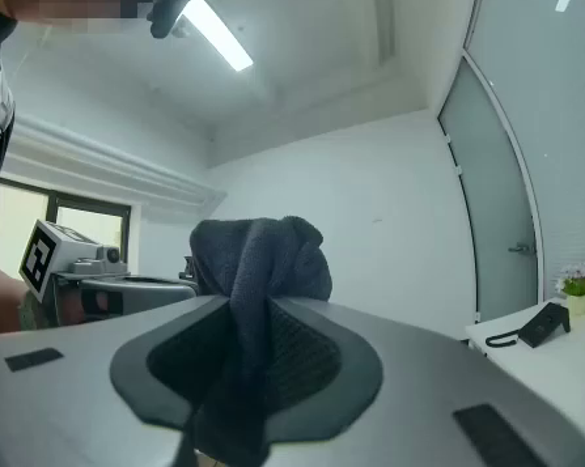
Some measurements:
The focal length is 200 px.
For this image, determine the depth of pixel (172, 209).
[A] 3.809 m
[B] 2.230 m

[B] 2.230 m

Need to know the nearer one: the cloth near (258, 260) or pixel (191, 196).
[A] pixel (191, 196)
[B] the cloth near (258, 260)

[B] the cloth near (258, 260)

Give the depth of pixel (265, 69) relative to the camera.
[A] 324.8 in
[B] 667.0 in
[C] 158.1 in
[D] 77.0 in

[D] 77.0 in

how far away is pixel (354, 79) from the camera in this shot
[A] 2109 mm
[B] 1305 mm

[A] 2109 mm

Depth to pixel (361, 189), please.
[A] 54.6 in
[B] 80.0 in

[B] 80.0 in

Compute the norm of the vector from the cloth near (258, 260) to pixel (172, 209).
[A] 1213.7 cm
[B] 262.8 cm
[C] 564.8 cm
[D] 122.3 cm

[B] 262.8 cm

